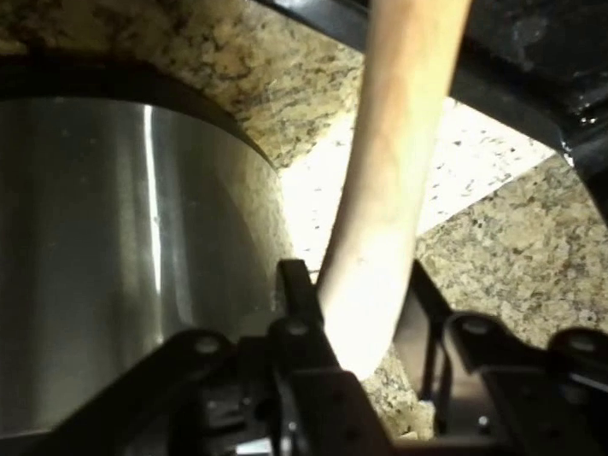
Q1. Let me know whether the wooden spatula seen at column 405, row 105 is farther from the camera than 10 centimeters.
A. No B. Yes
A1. B. Yes

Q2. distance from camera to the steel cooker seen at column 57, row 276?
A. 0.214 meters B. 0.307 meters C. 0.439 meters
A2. A. 0.214 meters

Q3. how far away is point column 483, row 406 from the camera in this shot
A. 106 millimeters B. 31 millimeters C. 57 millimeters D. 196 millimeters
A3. A. 106 millimeters

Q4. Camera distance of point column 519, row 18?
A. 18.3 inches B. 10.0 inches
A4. B. 10.0 inches

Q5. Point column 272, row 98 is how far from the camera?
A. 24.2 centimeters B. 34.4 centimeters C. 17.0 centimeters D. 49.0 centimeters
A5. B. 34.4 centimeters

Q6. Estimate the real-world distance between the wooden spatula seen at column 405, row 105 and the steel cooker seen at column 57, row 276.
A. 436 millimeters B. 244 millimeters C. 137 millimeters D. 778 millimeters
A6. C. 137 millimeters

